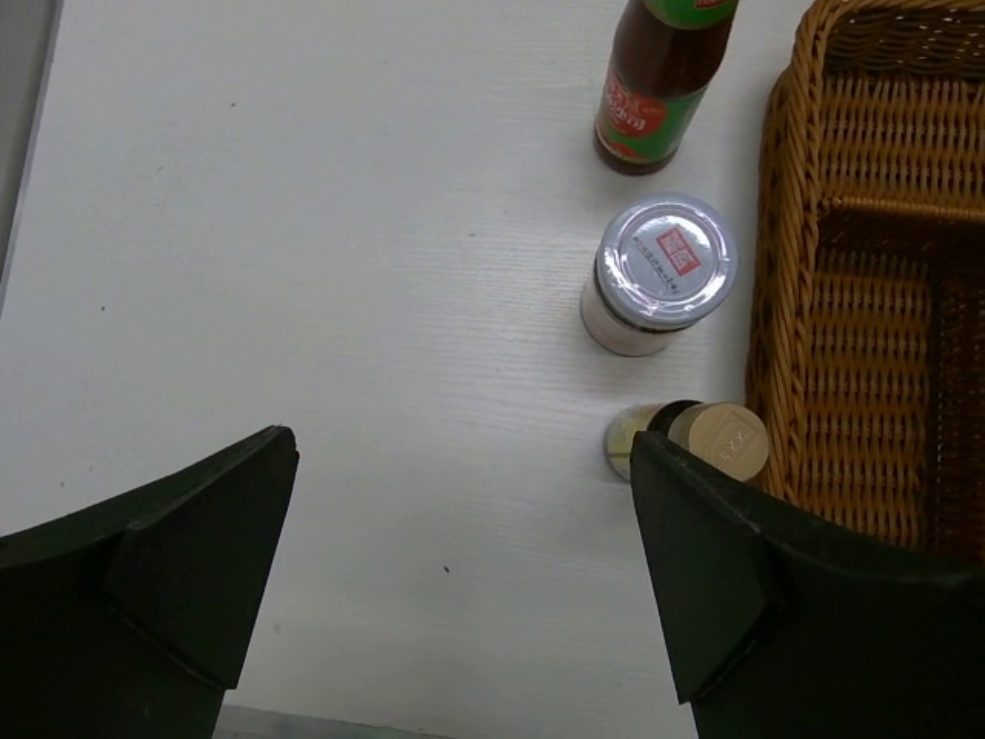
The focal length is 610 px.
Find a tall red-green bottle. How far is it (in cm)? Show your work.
Location: (661, 85)
Edges: (609, 63), (706, 88)
Span in pixels = sqrt((706 - 609)**2 + (88 - 63)**2) = 100 px
Real span ~ 4.8 cm
Depth = focal length * real span / span in pixels = 610 * 4.8 / 100 = 29.3 cm
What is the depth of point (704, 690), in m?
0.100
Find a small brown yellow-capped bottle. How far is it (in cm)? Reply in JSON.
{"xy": [719, 441], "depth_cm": 20.2}
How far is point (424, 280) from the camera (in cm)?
37.3
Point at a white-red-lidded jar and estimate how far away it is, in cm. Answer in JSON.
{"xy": [662, 276], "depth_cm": 26.8}
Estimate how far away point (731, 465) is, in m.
0.200
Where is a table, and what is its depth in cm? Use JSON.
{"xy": [310, 231], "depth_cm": 38.3}
